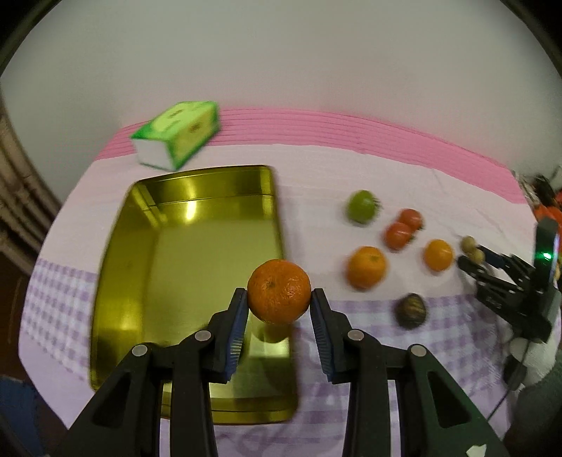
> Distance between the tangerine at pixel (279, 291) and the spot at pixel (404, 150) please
The direct distance between the tangerine at pixel (279, 291) and the spot at pixel (404, 150) works out to 39.9 cm.
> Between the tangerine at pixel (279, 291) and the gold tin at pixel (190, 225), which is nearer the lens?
Of the gold tin at pixel (190, 225) and the tangerine at pixel (279, 291), the lower depth value goes to the tangerine.
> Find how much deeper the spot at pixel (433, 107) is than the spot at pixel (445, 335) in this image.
Relative to the spot at pixel (445, 335), the spot at pixel (433, 107) is further back by 17.2 cm.
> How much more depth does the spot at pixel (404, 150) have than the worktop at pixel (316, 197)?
Seen from the camera, the spot at pixel (404, 150) lies further off than the worktop at pixel (316, 197) by about 8.2 cm.
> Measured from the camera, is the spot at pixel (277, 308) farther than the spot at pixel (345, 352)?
Yes
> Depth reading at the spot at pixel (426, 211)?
Looking through the camera, the spot at pixel (426, 211) is about 26.6 cm away.
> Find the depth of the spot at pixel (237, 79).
Measured from the camera, the spot at pixel (237, 79) is 35.0 cm away.
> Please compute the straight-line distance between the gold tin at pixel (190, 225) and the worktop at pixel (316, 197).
The segment joining the gold tin at pixel (190, 225) and the worktop at pixel (316, 197) has a length of 16.0 cm.
